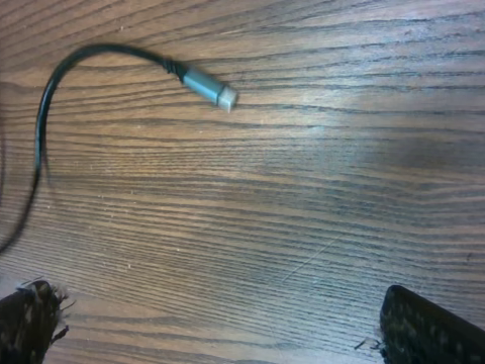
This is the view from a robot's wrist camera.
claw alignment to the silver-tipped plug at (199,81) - 0.5 inches to the left, 1.9 inches up.
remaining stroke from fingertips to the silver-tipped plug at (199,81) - 4.1 inches.
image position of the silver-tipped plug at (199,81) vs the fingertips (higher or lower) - Higher.
